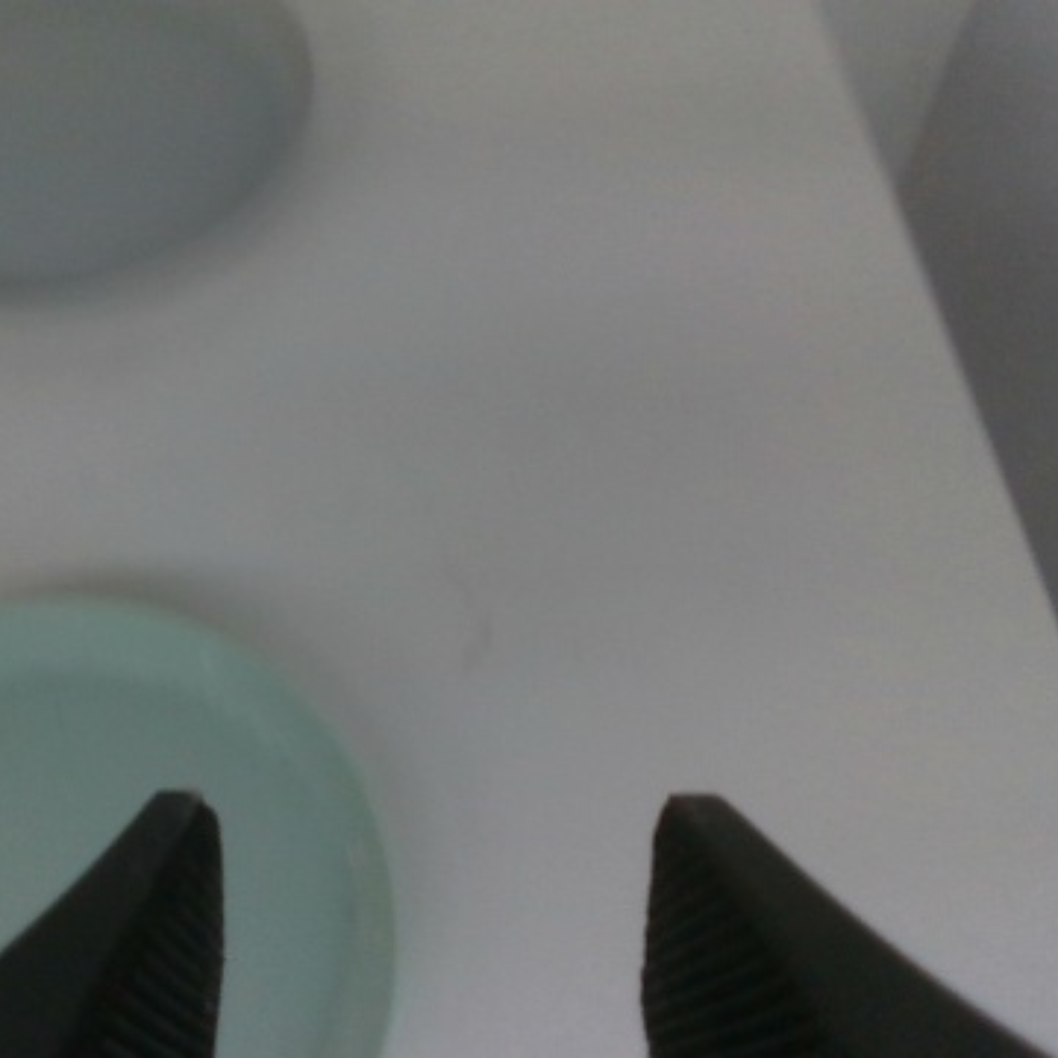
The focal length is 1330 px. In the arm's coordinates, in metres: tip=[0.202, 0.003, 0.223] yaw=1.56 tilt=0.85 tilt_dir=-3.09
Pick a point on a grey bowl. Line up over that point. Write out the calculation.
Grey bowl: at (39, 133)
Going straight down, the gripper lands: below the image
Gap right in the image ≈ -0.133 m
Gap up in the image ≈ 0.304 m
Image right, in the arm's axes = (cos(yaw), sin(yaw)) = (cos(1.56), sin(1.56)) = (0.011, 1.000)
Image up, in the arm's axes = (-sin(yaw), cos(yaw)) = (-1.000, 0.011)
Move = gap right · image right + gap up · image up = -0.133 · (0.011, 1.000) + 0.304 · (-1.000, 0.011) = (-0.305, -0.130) m
Goal = tip + move = (0.202, 0.003) + (-0.305, -0.130) = (-0.103, -0.127) m
Distance to move = √((-0.305)² + (-0.130)²) = 0.332 m
Lined up to begin with (within 0.02 m)? 0.332 ≥ 0.02, so no
